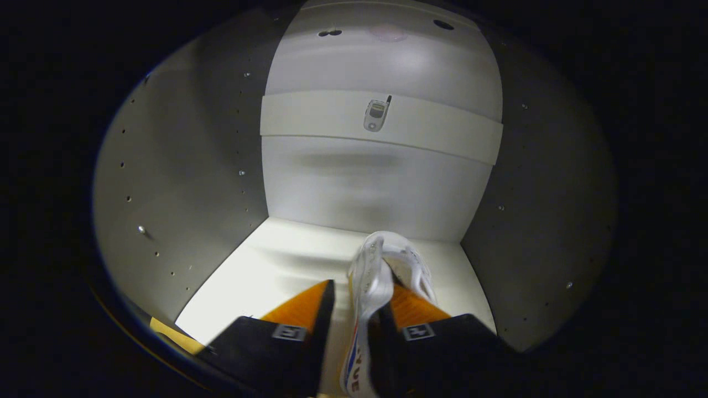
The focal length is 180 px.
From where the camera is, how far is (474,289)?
0.17 meters

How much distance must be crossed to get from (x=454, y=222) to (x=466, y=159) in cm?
11.2

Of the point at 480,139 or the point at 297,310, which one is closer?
the point at 297,310

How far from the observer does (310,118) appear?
0.657ft

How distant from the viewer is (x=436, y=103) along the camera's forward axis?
6.78 inches

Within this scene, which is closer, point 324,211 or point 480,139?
point 480,139

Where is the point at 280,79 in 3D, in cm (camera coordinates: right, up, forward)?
(-10.9, 20.3, 17.2)

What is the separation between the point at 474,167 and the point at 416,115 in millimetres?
111

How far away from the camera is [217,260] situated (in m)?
0.16

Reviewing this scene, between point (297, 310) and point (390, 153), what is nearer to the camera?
point (297, 310)

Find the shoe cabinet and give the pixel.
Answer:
[182,182]

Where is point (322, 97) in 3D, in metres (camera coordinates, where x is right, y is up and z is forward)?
(-0.045, 0.157, 0.185)

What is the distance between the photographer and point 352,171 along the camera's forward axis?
0.23 m

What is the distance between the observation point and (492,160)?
7.54 inches

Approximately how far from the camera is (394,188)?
0.777ft

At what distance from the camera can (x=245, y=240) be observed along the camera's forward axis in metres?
0.22

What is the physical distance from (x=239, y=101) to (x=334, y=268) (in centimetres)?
26.2

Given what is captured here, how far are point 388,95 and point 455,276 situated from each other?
0.27 m
